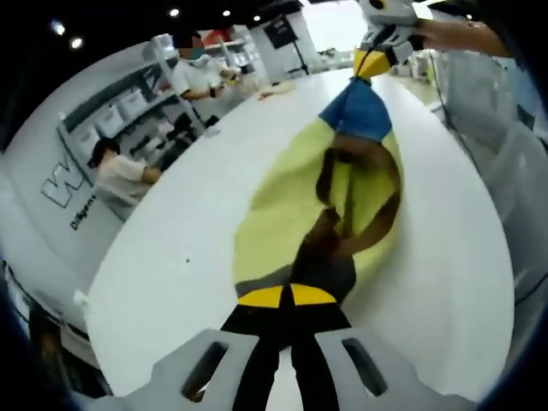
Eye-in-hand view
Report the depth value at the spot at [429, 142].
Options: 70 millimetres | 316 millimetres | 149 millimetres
316 millimetres
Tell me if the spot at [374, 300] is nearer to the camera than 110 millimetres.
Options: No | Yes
No
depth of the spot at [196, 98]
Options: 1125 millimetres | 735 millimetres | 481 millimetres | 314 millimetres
1125 millimetres
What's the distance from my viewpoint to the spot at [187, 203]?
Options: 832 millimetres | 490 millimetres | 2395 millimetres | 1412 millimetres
490 millimetres
